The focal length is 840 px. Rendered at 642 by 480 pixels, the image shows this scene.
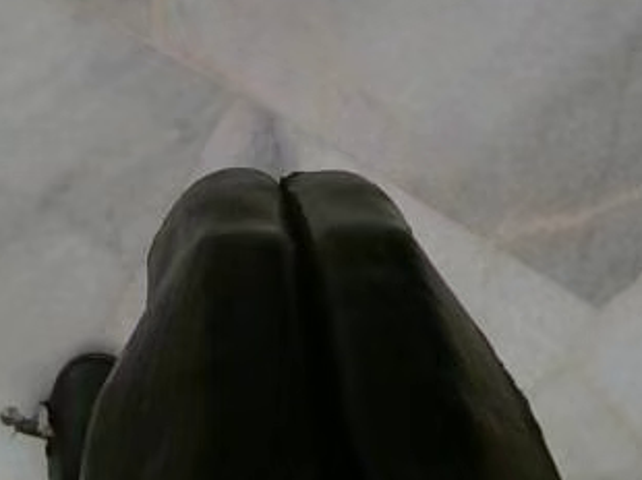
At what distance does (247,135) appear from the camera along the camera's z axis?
0.665 meters

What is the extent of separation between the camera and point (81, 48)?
2.078 ft

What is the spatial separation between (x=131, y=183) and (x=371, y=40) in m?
0.227

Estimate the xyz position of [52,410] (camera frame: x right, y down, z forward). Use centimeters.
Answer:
(-20.4, 12.9, 63.8)

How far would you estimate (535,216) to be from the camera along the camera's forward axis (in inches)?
28.26

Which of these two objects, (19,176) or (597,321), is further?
(597,321)

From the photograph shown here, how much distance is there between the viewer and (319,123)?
67.7 cm

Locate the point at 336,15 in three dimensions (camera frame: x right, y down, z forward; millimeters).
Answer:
(12, -183, 675)

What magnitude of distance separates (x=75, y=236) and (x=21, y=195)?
0.172 ft

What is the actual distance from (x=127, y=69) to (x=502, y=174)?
0.319 meters

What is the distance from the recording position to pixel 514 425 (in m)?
0.068

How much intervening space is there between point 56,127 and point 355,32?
252mm

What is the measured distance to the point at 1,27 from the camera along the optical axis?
62.0 centimetres

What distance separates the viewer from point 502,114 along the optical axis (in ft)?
2.323

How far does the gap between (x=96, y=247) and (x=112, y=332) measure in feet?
0.219

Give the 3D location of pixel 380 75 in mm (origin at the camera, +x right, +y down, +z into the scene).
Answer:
(47, -135, 685)

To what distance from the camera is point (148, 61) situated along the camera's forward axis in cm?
64.5

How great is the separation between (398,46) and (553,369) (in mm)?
295

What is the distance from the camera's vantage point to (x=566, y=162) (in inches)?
28.40
